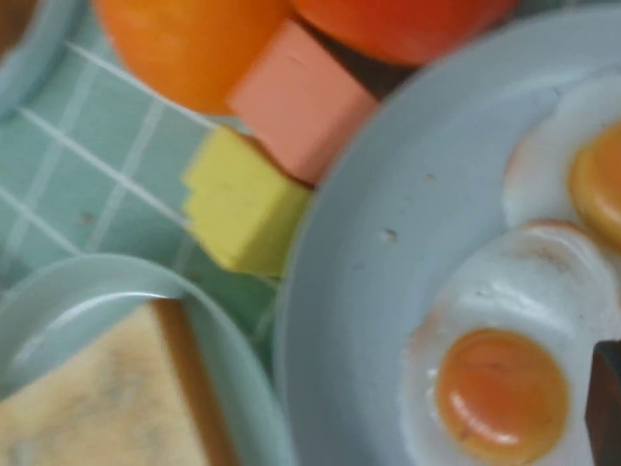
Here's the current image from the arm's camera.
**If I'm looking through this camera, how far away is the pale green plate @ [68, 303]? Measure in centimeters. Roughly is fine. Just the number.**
26

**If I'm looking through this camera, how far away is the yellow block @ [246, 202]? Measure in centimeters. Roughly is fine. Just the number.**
19

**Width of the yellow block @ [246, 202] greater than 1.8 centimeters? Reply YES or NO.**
YES

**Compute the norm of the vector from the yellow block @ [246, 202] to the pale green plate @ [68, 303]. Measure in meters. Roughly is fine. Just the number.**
0.13

